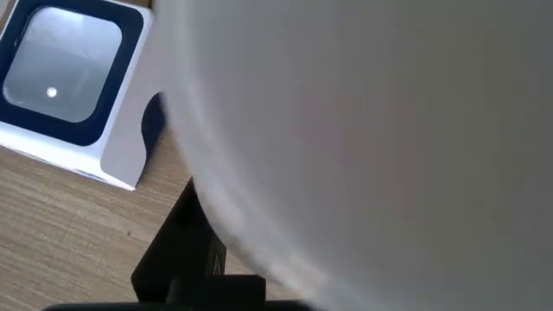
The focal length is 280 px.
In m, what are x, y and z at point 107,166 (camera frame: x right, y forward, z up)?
(-0.104, 0.172, -0.008)

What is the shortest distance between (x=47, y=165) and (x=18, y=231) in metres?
0.050

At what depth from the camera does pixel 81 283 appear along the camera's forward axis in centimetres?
19.6

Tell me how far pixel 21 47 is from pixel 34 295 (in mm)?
166

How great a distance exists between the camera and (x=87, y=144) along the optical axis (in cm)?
16.3

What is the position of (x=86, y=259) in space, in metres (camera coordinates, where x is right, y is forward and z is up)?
(-0.136, 0.200, -0.076)

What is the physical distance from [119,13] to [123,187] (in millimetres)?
118

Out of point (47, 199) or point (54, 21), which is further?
point (47, 199)

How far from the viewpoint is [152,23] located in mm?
179

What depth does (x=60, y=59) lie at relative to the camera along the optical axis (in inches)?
6.85

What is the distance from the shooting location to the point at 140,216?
208 millimetres

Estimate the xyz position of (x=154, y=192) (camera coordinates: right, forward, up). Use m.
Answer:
(-0.093, 0.213, -0.029)

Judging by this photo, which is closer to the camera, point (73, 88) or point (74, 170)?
point (73, 88)

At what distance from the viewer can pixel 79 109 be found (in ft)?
0.552

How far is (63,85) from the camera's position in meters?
0.172

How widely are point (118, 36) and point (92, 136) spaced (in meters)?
0.065

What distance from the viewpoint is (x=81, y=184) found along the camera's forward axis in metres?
0.213

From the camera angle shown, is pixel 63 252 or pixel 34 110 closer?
pixel 34 110

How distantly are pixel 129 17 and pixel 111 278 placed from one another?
17.7cm

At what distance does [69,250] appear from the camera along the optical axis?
0.201 meters

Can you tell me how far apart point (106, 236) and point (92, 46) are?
0.431 ft
